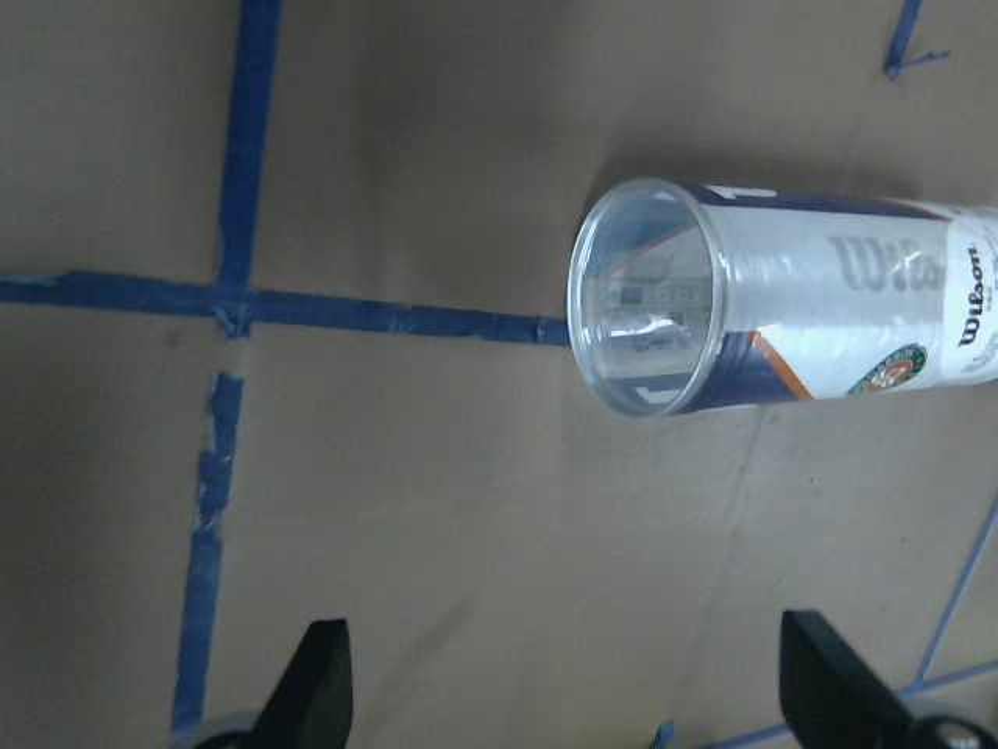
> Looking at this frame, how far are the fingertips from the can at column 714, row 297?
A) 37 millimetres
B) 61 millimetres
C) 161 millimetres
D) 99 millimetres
D)
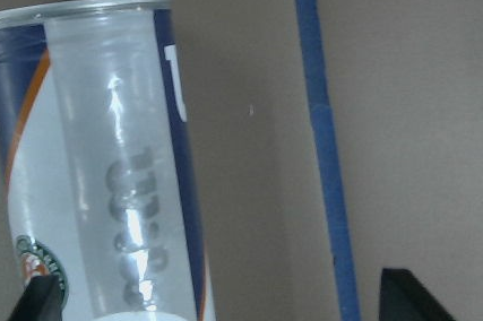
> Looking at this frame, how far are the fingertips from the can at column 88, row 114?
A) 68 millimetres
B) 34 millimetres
A)
